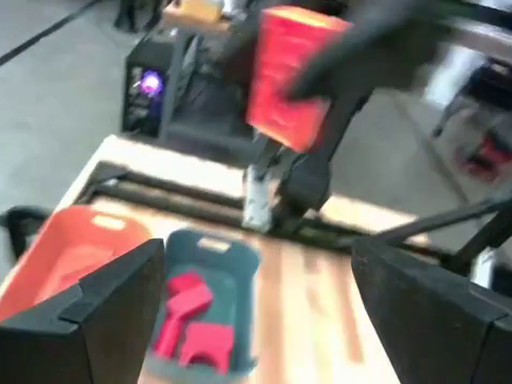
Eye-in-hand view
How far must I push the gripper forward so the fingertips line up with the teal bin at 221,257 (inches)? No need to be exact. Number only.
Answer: 15
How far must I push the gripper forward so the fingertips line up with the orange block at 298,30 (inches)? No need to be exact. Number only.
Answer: 3
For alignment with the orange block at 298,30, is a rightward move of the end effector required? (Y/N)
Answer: Y
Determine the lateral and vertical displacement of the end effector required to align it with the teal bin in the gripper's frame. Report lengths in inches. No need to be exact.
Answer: left by 1 / down by 9
